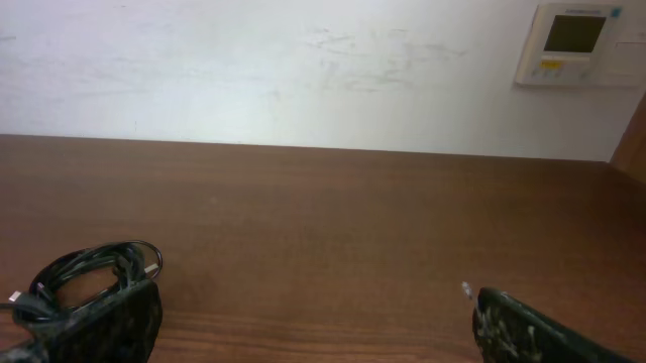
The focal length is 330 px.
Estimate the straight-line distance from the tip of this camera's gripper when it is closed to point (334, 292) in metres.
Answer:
0.23

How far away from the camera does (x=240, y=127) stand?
616 mm

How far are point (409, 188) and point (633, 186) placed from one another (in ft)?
1.32

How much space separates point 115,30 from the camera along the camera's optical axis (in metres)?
0.54

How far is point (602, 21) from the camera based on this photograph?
532 mm

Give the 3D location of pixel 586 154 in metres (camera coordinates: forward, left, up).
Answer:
(0.647, -0.533, 0.051)

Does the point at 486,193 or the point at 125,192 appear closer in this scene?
the point at 125,192

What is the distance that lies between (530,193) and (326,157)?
1.109ft

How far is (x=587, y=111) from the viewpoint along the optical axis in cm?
60.5

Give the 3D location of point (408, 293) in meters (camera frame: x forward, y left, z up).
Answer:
(0.321, -0.087, -0.112)

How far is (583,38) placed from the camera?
0.54 m

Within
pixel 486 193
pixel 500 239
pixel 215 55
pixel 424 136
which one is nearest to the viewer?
pixel 500 239

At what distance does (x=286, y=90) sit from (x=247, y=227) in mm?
284

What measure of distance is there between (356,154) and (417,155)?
118mm

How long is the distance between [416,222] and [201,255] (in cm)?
26.8

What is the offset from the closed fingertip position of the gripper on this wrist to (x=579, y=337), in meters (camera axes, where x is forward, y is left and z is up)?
(-0.030, -0.052, 0.004)

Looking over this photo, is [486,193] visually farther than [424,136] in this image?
No

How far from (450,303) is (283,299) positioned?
0.16 metres

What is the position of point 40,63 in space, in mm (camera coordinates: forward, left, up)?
(562, 484, 204)

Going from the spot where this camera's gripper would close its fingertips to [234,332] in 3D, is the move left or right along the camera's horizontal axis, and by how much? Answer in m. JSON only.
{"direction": "left", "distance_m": 0.072}

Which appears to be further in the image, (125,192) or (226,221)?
(125,192)

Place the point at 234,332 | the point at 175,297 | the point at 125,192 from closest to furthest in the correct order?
1. the point at 234,332
2. the point at 175,297
3. the point at 125,192

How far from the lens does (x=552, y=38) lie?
0.54 m

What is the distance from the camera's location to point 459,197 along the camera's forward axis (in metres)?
0.49

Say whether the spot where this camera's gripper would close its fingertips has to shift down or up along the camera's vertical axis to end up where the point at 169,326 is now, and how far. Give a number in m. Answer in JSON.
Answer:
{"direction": "down", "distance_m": 0.090}

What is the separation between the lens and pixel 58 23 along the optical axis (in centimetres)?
53.3

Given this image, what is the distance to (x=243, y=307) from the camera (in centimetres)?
29.9
